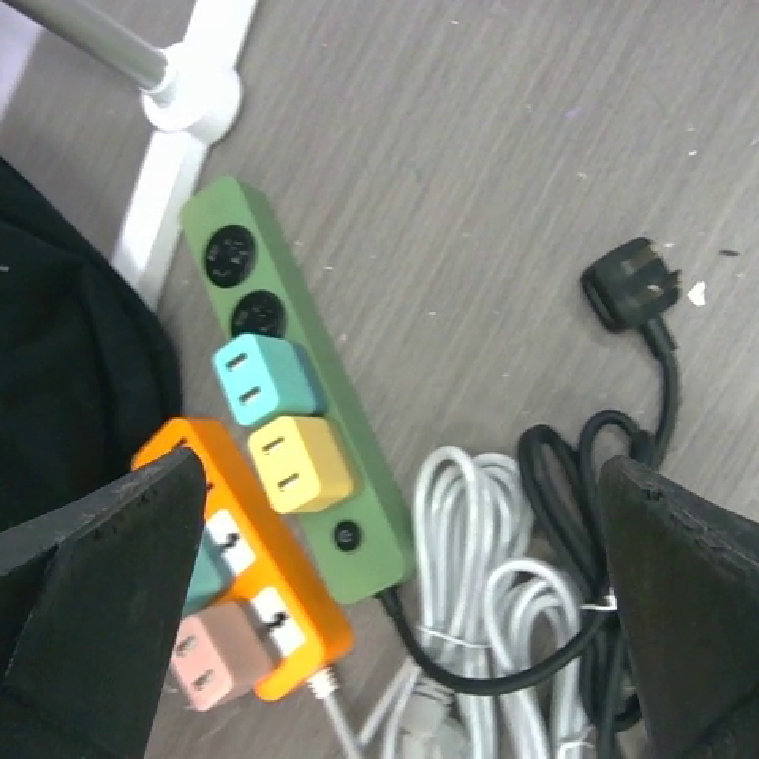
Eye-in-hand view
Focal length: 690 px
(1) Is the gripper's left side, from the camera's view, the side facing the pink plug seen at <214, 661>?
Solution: yes
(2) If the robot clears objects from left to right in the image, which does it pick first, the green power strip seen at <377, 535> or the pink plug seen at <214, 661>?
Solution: the pink plug
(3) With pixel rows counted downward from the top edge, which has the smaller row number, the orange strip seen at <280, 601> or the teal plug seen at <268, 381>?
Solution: the teal plug
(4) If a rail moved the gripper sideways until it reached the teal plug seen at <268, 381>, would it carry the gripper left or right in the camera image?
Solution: left
